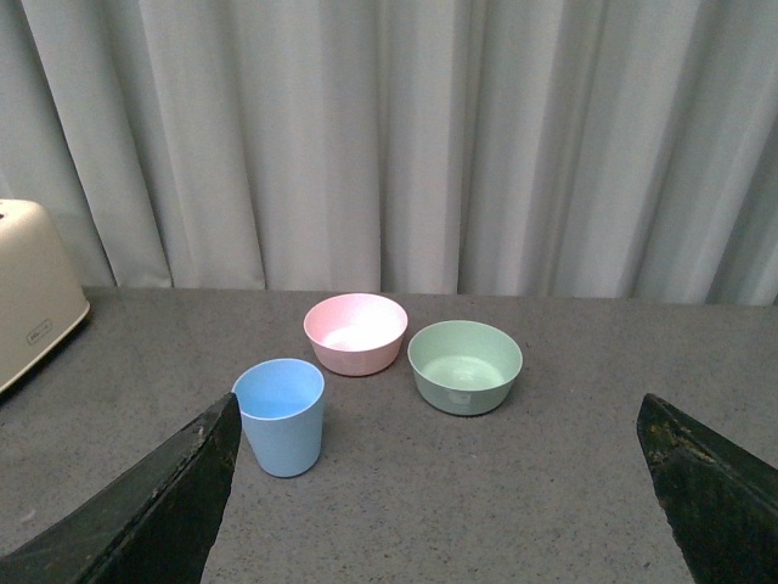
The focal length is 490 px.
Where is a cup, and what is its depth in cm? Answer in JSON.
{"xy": [280, 394], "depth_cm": 44.8}
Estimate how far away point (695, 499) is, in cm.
8.2
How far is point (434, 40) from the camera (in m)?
0.540
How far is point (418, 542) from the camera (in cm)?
37.3
